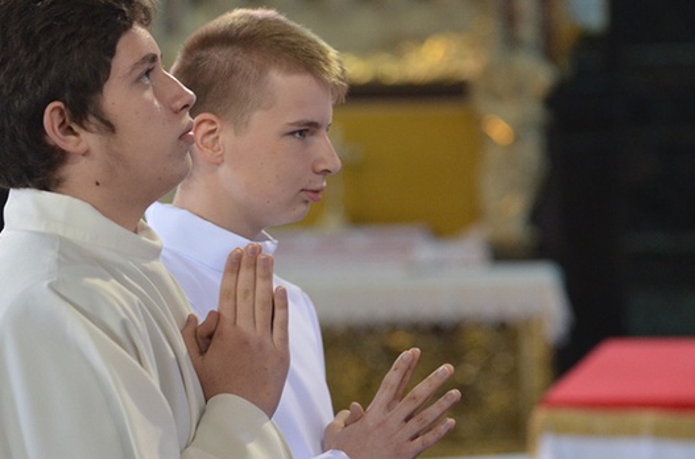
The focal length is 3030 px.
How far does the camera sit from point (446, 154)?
17954mm

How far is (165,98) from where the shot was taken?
337 centimetres

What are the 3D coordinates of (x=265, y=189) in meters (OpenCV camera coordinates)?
(-0.11, -0.05, 4.09)

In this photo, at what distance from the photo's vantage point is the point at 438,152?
59.0ft

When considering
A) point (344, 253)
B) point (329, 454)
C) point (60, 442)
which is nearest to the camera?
point (60, 442)

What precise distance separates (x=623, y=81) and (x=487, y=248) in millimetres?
2324

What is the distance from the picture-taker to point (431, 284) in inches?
592

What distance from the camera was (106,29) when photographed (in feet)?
10.7

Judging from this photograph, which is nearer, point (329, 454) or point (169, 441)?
point (169, 441)

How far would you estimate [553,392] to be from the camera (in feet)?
23.3

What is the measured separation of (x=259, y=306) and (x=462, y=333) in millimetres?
11836

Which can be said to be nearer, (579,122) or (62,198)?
(62,198)

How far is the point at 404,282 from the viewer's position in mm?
14994

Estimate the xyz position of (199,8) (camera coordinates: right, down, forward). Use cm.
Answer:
(-88, -131, 1804)

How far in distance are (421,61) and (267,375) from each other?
1439 cm

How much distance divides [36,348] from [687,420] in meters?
3.89

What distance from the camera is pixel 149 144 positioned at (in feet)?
10.9

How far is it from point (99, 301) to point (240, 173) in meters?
1.00

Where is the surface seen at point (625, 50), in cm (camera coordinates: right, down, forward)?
(169, -108, 1841)

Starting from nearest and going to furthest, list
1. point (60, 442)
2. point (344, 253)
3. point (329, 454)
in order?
1. point (60, 442)
2. point (329, 454)
3. point (344, 253)

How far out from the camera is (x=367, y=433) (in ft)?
12.8

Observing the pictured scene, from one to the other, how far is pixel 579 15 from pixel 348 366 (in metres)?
3.88

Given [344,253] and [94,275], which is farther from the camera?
[344,253]
